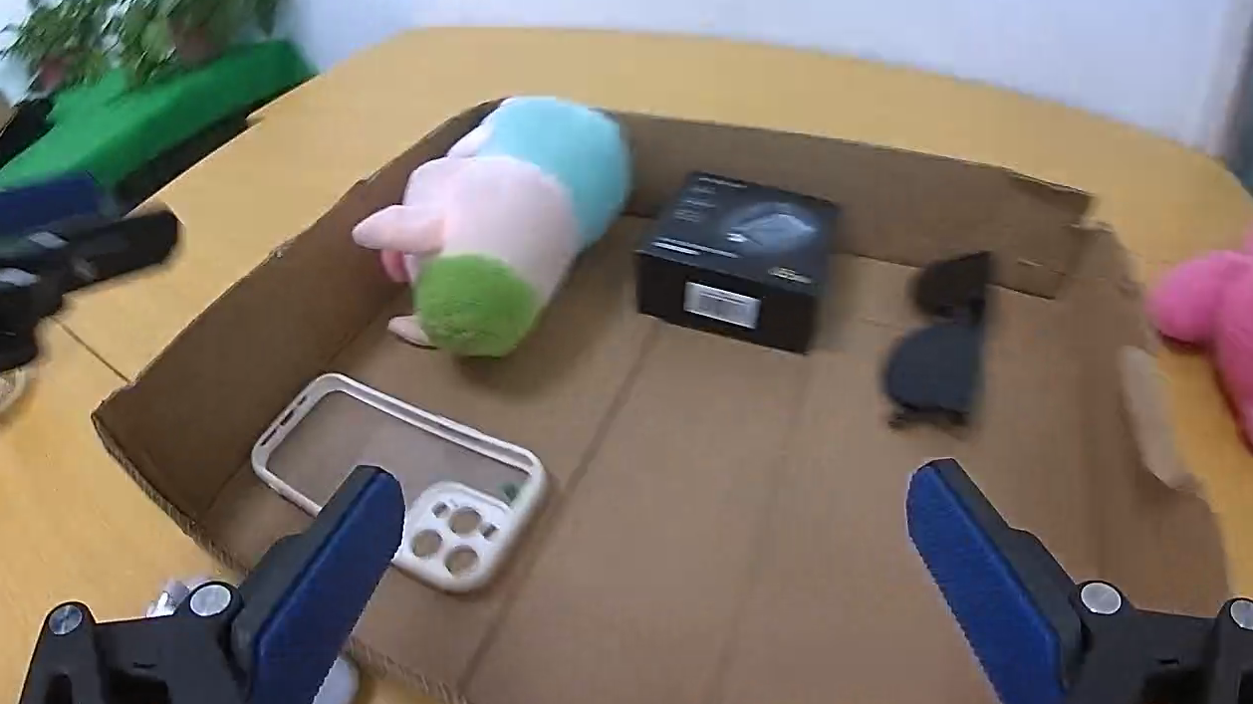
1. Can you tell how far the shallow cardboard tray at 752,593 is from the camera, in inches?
Roughly 8.8 inches from the viewpoint.
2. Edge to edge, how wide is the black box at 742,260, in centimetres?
About 10.2 centimetres.
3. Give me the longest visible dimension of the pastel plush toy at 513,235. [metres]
It measures roughly 0.184 metres.
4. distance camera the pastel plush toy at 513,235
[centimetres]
Estimated at 29.6 centimetres.
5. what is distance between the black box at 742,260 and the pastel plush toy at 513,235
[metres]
I get 0.121 metres.
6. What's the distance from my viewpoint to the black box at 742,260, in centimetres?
Roughly 32.5 centimetres.
